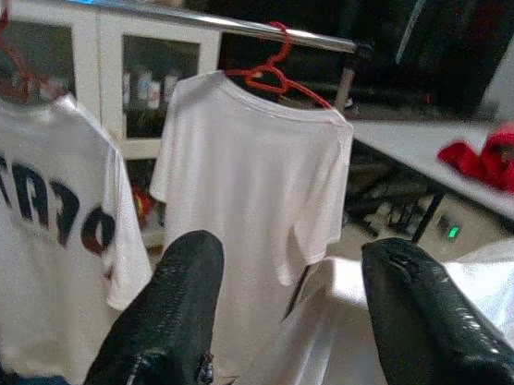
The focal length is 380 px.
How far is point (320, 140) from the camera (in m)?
0.711
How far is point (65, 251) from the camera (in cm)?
59.0
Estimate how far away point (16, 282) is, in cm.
64.4
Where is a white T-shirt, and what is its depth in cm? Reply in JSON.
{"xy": [250, 171], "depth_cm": 77.3}
